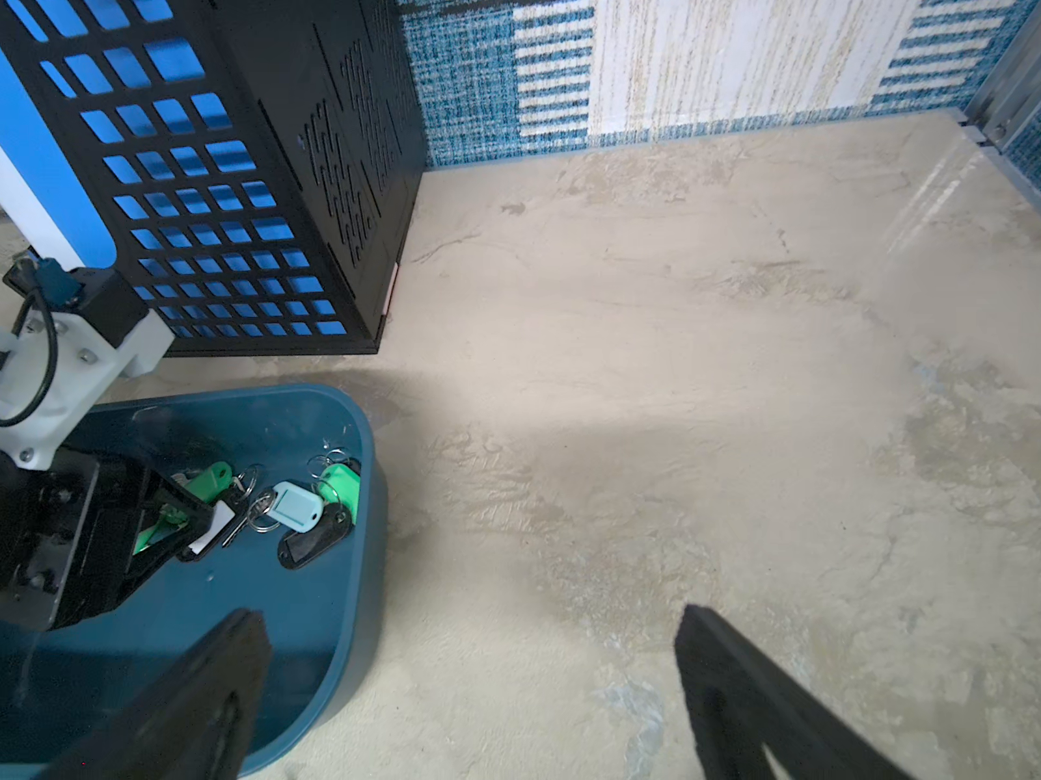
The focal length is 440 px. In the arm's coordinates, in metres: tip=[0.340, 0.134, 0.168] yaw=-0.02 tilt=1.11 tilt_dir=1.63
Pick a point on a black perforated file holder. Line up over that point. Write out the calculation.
Black perforated file holder: at (231, 117)
Where the gripper would land: (520, 693)
Error right in the image ≈ -0.113 m
Error up in the image ≈ 0.205 m
Image right, in the arm's axes = (cos(yaw), sin(yaw)) = (cos(-0.02), sin(-0.02)) = (1.000, -0.020)
Image up, in the arm's axes = (-sin(yaw), cos(yaw)) = (0.020, 1.000)
Move = error right × image right + error up × image up = -0.113 × (1.000, -0.020) + 0.205 × (0.020, 1.000) = (-0.109, 0.207) m
Target = tip + move = (0.340, 0.134) + (-0.109, 0.207) = (0.231, 0.341) m
Length of the move = √((-0.109)² + 0.207²) = 0.234 m
Lined up to begin with (within 0.02 m)? 0.234 ≥ 0.02, so no
